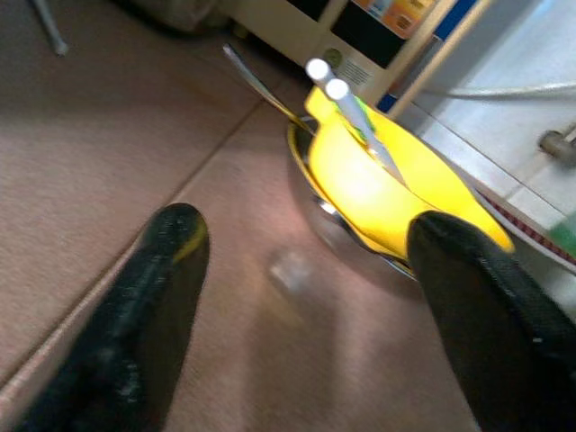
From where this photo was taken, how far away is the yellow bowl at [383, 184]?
16.9 centimetres

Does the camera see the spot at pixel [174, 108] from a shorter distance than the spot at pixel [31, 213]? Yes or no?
no

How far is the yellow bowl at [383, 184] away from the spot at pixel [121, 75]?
16.5 centimetres

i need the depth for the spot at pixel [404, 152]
25.9 centimetres

